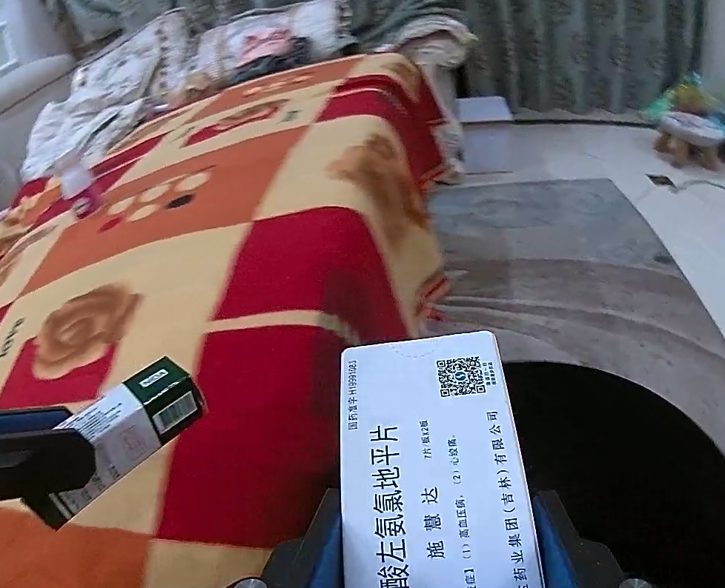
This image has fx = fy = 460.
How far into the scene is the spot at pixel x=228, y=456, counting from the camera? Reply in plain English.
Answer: Somewhere near 20.1 cm.
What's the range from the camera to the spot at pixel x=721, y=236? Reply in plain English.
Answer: It's about 100.0 cm away.
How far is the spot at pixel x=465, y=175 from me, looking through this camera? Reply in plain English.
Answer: Roughly 144.6 cm from the viewpoint.
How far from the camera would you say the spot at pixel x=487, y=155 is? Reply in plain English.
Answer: The spot at pixel x=487, y=155 sits about 141.4 cm away.
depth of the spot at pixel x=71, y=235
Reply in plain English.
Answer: Looks like 52.4 cm.
